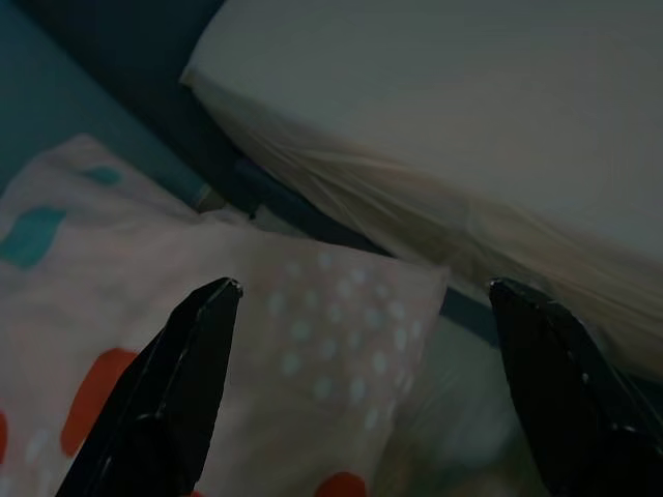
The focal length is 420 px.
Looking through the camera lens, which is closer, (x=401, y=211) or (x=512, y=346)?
(x=512, y=346)

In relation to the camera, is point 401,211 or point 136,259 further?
point 401,211

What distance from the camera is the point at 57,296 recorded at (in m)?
0.285

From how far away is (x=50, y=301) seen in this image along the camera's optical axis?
0.284 metres

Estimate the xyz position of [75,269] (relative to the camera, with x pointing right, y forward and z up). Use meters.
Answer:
(-0.183, 0.294, -0.016)

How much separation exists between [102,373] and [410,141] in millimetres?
302

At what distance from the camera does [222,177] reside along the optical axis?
78.9 cm

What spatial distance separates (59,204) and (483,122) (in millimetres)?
355

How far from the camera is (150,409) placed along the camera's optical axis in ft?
0.223

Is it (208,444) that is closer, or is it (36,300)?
(208,444)

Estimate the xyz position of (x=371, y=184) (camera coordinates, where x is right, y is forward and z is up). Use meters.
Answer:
(0.035, 0.419, 0.062)

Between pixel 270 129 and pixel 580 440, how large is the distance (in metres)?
0.455

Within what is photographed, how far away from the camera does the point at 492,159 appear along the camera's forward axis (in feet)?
1.163

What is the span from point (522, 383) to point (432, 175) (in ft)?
0.961

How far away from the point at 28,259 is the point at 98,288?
6.4cm

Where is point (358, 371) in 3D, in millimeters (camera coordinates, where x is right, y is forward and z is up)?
(15, 270, -79)

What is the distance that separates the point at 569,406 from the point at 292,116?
0.412 m

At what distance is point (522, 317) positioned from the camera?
0.094m

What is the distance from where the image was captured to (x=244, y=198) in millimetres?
838

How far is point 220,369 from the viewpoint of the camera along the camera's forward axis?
0.098 m

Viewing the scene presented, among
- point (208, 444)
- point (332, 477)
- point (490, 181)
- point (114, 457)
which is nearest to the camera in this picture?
point (114, 457)

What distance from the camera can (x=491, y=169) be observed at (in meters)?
0.351

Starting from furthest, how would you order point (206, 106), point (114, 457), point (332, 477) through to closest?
point (206, 106), point (332, 477), point (114, 457)
